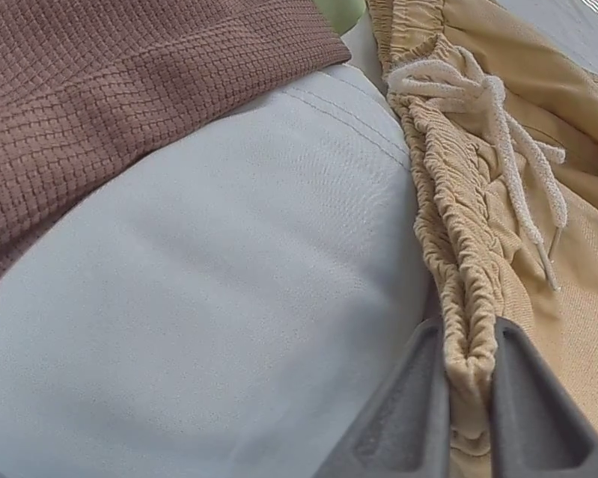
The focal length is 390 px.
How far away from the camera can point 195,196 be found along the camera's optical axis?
0.090 m

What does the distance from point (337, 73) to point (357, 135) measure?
32 millimetres

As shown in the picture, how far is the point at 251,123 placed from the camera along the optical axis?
10.6 centimetres

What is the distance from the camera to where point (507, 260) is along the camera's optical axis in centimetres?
11.1

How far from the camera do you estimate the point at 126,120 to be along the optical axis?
0.089 metres

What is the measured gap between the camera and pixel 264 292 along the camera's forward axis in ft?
0.302

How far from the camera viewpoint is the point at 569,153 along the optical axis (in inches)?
6.75

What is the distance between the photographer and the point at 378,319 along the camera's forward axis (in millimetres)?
113

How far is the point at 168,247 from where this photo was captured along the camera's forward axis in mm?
83

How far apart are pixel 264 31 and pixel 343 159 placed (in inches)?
1.94

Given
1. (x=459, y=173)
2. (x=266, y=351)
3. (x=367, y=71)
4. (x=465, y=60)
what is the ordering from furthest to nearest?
(x=367, y=71) > (x=465, y=60) > (x=459, y=173) > (x=266, y=351)

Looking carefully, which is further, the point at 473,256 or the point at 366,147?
the point at 366,147

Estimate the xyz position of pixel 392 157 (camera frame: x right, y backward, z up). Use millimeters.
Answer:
(31, -130, 27)

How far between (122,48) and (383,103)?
9.3cm

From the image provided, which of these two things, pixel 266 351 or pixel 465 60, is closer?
pixel 266 351

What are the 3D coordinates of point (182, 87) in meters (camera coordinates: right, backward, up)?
(-0.031, -0.099, 0.036)

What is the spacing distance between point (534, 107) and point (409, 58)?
74 mm

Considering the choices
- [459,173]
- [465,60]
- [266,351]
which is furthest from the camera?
[465,60]

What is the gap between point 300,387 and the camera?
0.094 m

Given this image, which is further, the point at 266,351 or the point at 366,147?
the point at 366,147

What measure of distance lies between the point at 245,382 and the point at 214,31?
3.57 inches

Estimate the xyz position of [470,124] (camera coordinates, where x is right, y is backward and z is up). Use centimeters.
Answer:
(6.5, -13.7, 4.3)

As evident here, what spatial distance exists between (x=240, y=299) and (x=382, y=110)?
9.0 centimetres
